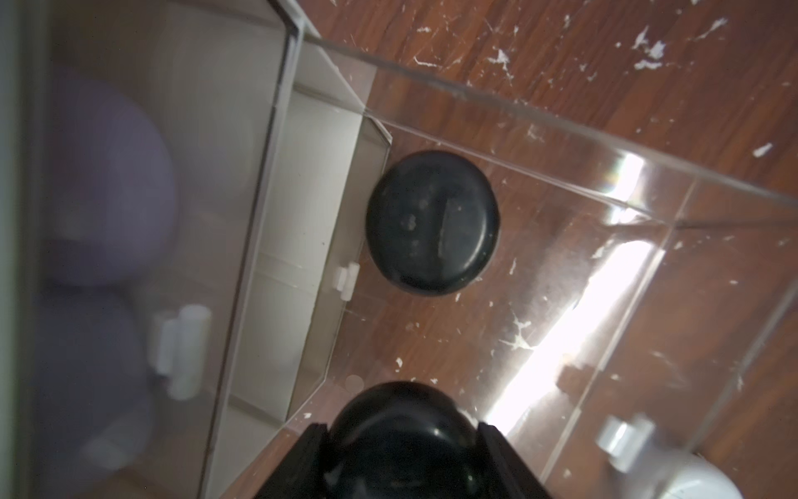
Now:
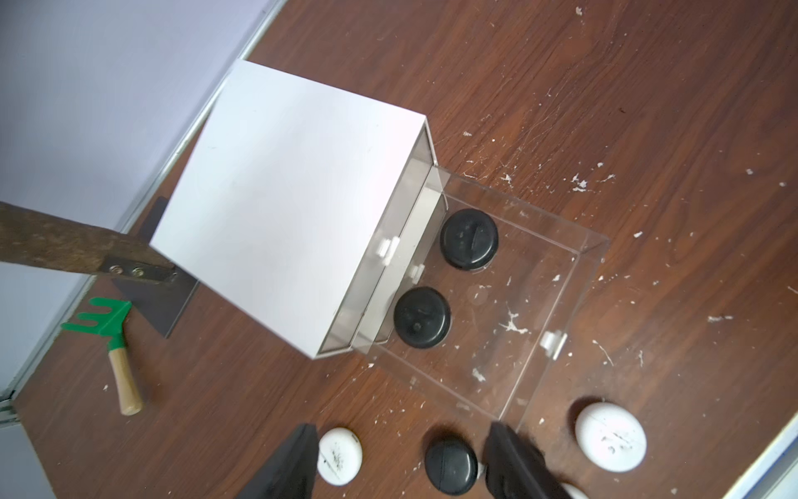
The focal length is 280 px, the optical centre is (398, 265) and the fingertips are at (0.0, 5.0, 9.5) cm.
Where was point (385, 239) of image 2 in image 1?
[166, 316]
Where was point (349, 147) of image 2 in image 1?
out of view
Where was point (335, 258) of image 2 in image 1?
out of view
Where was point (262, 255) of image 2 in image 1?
out of view
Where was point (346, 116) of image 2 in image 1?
out of view
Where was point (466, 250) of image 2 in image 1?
[427, 259]
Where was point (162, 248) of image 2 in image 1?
out of view
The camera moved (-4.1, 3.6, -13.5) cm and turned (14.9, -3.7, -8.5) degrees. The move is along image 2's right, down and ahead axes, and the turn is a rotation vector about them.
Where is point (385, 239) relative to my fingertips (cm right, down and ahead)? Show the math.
Match in image 1: (166, 316)
Lens distortion: small
With the camera's turn undone = (166, 316) rotated by (-14.9, 3.7, 8.5) degrees = (171, 356)
Shift in x = 171 - 385 = -214 px
Pixels from centre = 171 - 398 = -227 px
Depth = (focal length · move right - pixels from centre · move ahead) / shift = (280 · (-4.1) - (-227) · (-13.5)) / (-214) = (-1148 - 3064.5) / (-214) = -4212.5 / (-214) = 19.7 cm
Right of the camera = (x - centre x) · depth / focal length = (385 - 398) · 19.7 / 280 = -0.9 cm
Down from the camera = (y - centre y) · depth / focal length = (239 - 265) · 19.7 / 280 = -1.8 cm
From the fingertips = (right, down, depth) - fingertips = (-0.9, -1.8, 19.7) - (0.0, 5.0, 9.5) = (-0.9, -6.8, 10.2) cm
Between the fingers? no
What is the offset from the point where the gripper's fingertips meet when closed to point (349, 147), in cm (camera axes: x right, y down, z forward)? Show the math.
Match in image 1: out of view, so can't triangulate
Estimated depth ≈ 18.0 cm
Right of the camera ≈ -3.2 cm
Down from the camera ≈ -7.2 cm
From the fingertips = (right, down, depth) - fingertips = (-3.2, -7.2, 18.0) - (0.0, 5.0, 9.5) = (-3.2, -12.2, 8.5) cm
Between the fingers? no
